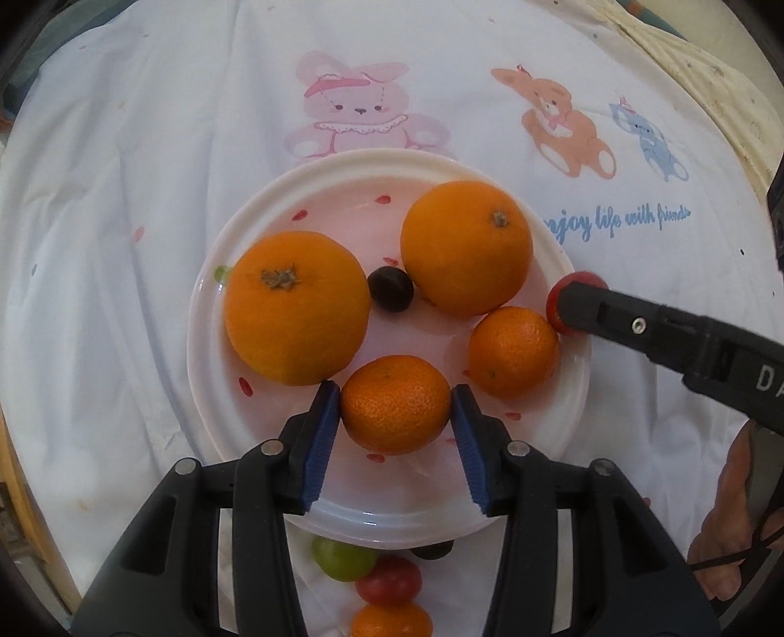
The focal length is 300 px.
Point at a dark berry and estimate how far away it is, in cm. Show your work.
Pixel: (390, 286)
Edges: (374, 271), (409, 306)
Span in the image = √((409 - 374)² + (306 - 271)²) = 49 px
Real span ≈ 2.3 cm
Depth = focal length · real span / span in the image = 300 · 2.3 / 49 = 14.1 cm
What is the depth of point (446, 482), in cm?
12.6
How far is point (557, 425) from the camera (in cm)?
12.6
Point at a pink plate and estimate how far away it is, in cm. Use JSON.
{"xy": [355, 197], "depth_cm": 15.6}
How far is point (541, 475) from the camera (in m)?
0.062
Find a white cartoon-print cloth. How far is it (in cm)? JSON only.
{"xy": [475, 96], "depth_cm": 18.6}
